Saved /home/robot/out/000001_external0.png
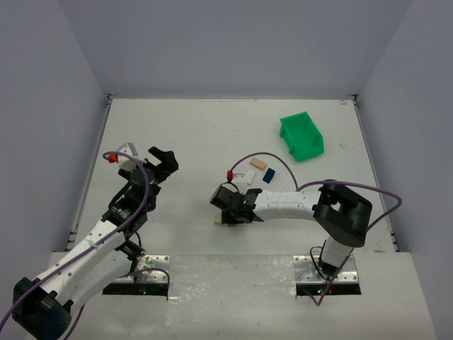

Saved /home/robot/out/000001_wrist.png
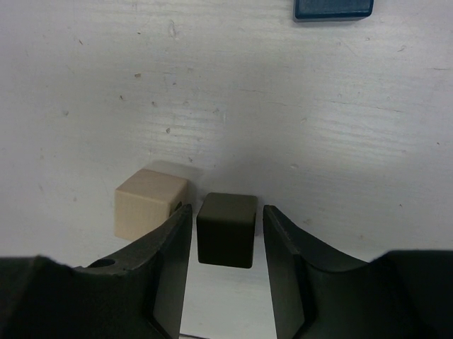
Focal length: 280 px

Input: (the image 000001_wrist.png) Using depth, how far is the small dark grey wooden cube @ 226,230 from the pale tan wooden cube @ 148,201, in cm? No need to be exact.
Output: Roughly 4 cm in a straight line.
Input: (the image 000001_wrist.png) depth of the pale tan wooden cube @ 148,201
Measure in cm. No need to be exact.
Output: Approximately 14 cm.
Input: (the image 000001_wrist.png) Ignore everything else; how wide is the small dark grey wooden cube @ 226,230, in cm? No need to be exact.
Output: It's about 3 cm across.
